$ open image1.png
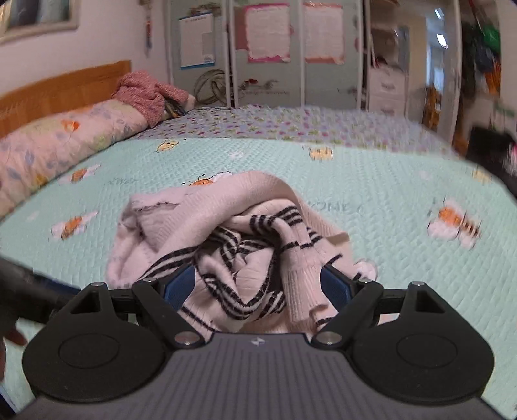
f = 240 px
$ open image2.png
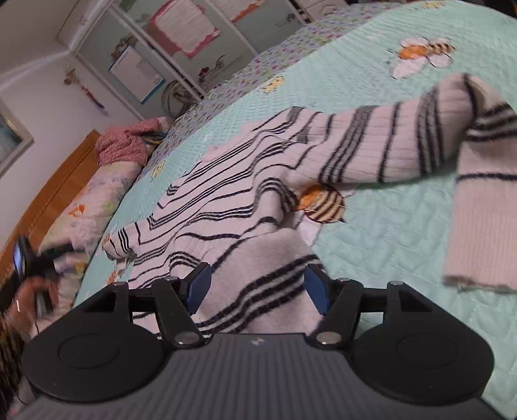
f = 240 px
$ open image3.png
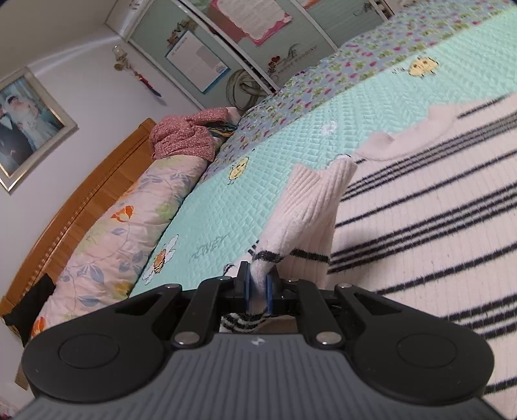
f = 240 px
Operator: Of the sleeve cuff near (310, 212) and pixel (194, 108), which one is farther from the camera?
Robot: pixel (194, 108)
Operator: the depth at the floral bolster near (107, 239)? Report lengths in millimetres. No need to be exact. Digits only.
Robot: 718
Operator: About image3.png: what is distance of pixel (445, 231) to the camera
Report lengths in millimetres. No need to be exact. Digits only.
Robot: 147
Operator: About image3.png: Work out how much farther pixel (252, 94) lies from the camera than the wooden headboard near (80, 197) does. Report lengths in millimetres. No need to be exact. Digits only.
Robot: 990
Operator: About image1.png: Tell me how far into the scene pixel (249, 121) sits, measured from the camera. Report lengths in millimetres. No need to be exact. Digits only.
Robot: 1112
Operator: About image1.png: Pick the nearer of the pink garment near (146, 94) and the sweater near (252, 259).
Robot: sweater
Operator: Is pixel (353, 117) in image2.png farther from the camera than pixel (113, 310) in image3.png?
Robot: yes
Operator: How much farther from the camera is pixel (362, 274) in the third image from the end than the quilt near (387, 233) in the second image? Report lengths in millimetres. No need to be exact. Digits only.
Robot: 140
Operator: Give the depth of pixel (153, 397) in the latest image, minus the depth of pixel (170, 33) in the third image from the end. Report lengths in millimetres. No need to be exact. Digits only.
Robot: -1947
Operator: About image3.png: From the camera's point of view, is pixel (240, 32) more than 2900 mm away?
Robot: no
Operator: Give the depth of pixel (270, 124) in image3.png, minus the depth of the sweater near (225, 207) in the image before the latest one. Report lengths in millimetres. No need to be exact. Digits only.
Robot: 521
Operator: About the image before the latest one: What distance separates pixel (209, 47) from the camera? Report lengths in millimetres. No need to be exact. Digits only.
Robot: 1848
